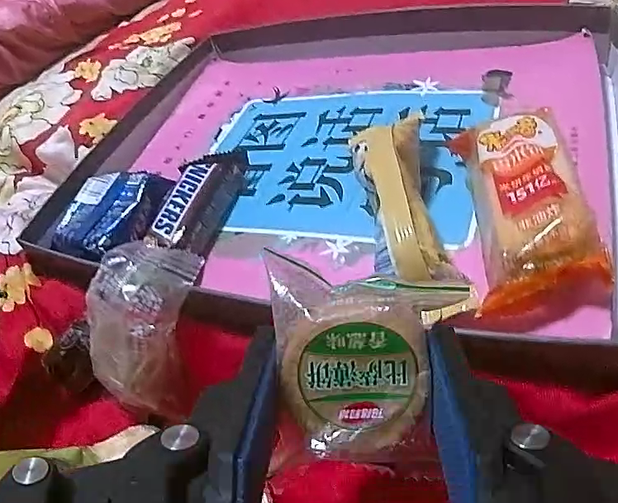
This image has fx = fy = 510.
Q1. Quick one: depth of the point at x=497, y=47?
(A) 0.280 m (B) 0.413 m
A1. (A) 0.280 m

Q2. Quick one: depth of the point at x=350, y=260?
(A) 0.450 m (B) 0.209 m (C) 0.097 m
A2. (B) 0.209 m

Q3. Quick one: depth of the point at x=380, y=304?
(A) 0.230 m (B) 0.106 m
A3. (B) 0.106 m

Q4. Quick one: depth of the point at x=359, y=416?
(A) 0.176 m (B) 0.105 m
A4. (B) 0.105 m

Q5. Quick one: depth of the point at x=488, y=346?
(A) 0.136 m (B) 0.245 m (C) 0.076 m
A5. (A) 0.136 m

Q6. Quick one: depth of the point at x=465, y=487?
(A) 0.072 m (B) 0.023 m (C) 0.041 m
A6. (A) 0.072 m

